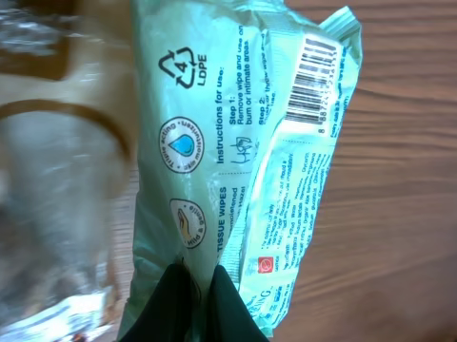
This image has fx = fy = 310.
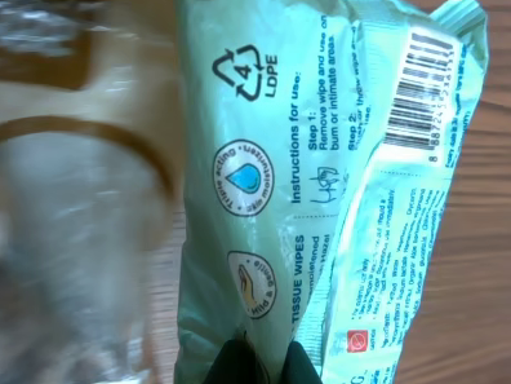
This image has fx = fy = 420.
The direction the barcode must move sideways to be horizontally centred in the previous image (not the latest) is left.
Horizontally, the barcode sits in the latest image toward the right.
